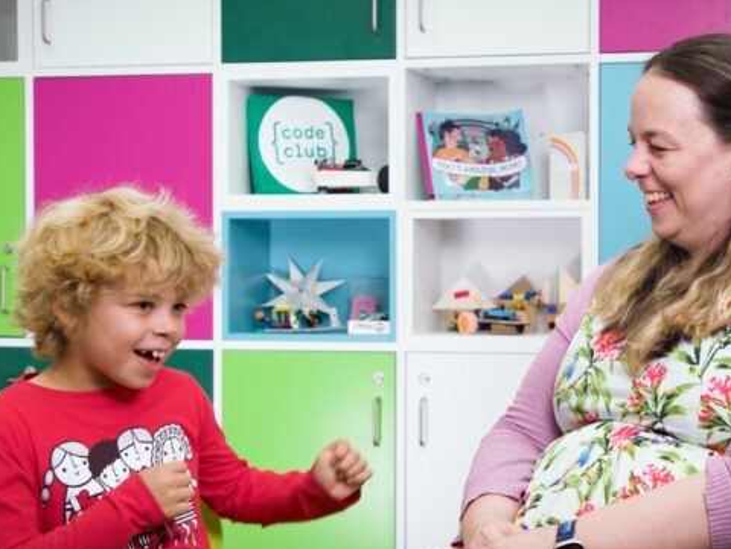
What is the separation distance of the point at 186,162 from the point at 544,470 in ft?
5.52

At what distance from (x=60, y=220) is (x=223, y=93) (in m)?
1.43

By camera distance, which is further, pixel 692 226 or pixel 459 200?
pixel 459 200

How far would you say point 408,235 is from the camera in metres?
2.92

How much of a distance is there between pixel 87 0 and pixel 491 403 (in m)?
1.48

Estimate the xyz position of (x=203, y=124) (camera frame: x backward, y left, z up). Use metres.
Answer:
(-3.04, 0.42, 0.39)

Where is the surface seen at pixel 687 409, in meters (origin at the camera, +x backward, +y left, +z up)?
(-1.52, -0.43, -0.18)

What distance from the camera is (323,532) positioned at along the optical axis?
298 centimetres

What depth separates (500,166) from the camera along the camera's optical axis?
3007 mm

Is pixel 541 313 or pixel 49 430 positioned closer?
pixel 49 430

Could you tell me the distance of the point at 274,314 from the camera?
314 centimetres

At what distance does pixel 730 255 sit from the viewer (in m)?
1.63

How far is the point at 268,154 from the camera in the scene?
3.12m

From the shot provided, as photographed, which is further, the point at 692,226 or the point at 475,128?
the point at 475,128

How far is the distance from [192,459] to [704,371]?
74 centimetres

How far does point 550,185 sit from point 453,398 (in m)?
0.60

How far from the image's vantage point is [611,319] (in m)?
1.71

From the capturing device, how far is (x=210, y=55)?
303 centimetres

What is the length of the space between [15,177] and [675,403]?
2150 mm

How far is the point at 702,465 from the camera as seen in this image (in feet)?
4.86

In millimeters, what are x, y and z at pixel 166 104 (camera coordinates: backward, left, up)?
(-3063, 517, 442)
